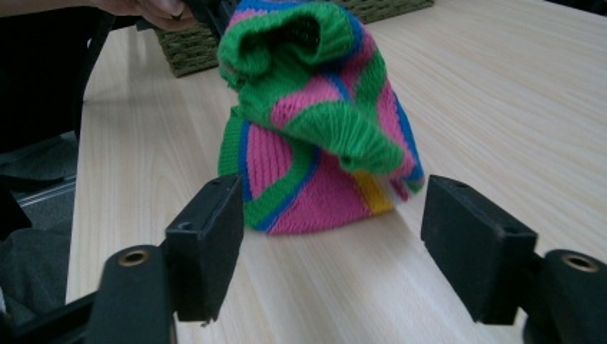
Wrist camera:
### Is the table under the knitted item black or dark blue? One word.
Neither.

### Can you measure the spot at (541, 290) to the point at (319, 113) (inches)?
Around 3.9 inches.

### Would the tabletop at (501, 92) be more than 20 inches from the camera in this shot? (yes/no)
no

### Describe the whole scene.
A knitted item with green, pink, blue and yellow stripes is in the middle of the view, over a pale wood-grain table. Two black gripper fingers reach in from the lower left and right. Part of a hand and a woven greenish item are visible near the top.

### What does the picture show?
A colorful striped knitted item is held above a light wood-grain table, with black gripper fingers in the foreground.

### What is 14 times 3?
14 times 3 is 42.

